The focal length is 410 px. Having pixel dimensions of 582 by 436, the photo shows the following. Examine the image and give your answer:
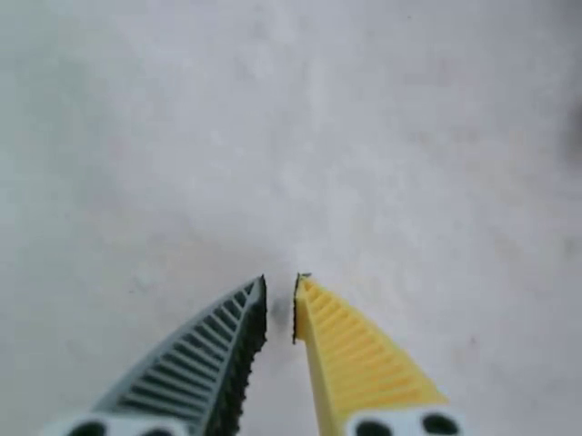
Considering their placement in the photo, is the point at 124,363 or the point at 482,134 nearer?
the point at 482,134

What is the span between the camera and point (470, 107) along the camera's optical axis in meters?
0.122

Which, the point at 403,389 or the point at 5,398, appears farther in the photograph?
the point at 5,398

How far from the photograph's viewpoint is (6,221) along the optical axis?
0.508 ft

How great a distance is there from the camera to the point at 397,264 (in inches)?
5.19

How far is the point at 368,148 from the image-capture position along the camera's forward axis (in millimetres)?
129

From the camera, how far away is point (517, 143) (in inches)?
4.77

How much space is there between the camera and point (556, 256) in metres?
0.123

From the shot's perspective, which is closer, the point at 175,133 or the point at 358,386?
the point at 358,386

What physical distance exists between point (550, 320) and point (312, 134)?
0.093 metres

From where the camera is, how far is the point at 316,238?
135 mm

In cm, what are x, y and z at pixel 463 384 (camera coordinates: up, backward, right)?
(-5.3, -13.4, 5.6)

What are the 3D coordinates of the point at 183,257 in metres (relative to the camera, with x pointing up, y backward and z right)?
(-0.013, -0.145, -0.038)

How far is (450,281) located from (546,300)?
0.029 meters

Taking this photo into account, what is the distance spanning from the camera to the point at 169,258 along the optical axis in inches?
5.73

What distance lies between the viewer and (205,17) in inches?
5.18

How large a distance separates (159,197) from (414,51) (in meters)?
0.095

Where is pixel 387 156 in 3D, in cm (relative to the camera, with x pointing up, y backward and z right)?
(2.0, -12.8, 3.0)

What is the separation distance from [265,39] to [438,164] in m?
0.066

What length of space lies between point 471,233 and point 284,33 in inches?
3.35

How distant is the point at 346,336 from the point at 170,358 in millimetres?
42

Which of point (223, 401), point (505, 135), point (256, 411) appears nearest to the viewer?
point (223, 401)

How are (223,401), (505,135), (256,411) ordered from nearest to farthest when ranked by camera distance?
(223,401), (505,135), (256,411)
